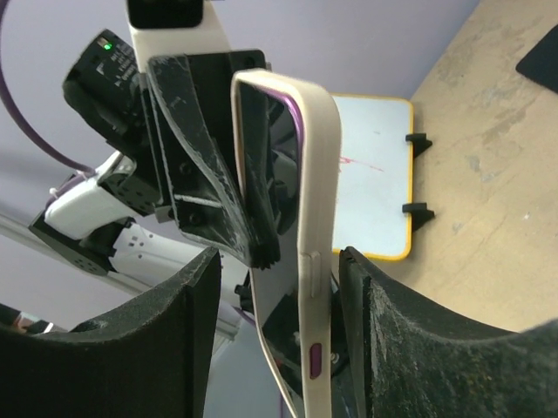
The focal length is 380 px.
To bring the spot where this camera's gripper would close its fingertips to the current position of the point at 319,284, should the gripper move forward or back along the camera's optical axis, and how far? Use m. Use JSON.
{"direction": "back", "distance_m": 0.023}

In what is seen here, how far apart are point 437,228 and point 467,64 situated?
0.316 metres

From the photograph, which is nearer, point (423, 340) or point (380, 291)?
point (423, 340)

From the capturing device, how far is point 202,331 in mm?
111

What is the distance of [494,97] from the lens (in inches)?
20.00

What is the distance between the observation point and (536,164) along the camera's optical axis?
1.288 feet

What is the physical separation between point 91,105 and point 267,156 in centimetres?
19.9

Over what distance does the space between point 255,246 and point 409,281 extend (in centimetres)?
36.0

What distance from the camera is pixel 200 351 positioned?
0.108m

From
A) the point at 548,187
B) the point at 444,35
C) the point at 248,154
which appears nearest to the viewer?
the point at 248,154

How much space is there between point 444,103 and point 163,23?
52.5cm

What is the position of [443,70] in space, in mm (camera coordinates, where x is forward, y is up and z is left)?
(675, 249, -295)

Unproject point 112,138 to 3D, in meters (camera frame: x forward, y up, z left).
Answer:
(0.298, 0.056, 0.131)

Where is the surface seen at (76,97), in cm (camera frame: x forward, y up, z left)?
(27.5, 8.1, 14.7)

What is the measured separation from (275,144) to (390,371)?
0.081m

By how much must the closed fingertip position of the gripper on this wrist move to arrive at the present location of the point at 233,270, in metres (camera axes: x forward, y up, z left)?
(0.370, -0.067, 0.063)

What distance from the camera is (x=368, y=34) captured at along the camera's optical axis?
728mm

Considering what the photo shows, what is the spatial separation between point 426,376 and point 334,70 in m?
0.752

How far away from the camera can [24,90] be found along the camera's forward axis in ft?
2.259

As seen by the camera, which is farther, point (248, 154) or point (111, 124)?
point (111, 124)

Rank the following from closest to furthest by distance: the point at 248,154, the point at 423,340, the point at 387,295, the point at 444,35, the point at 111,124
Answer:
1. the point at 423,340
2. the point at 387,295
3. the point at 248,154
4. the point at 111,124
5. the point at 444,35

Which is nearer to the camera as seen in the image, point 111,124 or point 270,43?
point 111,124

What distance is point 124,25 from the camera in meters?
0.665

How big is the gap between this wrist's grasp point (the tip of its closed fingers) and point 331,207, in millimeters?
41

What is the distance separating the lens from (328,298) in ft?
0.427

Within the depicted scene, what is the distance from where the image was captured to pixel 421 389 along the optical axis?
0.199ft

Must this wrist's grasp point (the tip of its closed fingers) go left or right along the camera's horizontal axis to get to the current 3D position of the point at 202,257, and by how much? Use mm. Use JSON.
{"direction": "left", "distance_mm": 27}
